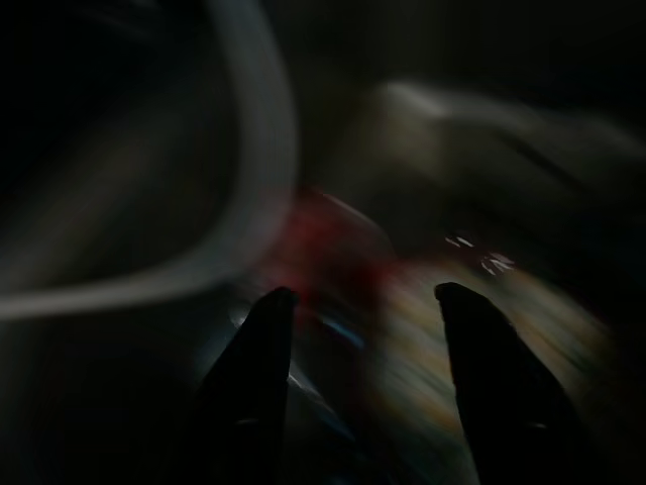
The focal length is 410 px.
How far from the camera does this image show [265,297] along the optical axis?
0.11 meters

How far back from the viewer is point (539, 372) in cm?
7.5
